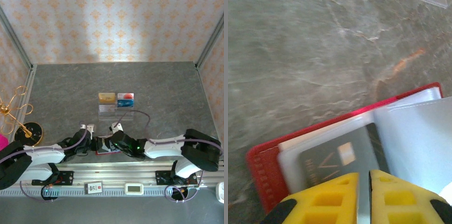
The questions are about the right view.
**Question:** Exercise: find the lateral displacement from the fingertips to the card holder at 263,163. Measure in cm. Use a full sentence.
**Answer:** The horizontal offset in the image from the tool tip to the card holder at 263,163 is 4.6cm to the left.

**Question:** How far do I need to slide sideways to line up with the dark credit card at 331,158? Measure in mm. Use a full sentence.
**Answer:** The side-to-side move that centers the gripper on the dark credit card at 331,158 is 17mm to the left.

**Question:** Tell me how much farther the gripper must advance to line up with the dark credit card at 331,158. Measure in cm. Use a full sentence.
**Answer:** In the gripper's forward direction, the gap from the tips to the dark credit card at 331,158 measures 0.6cm.

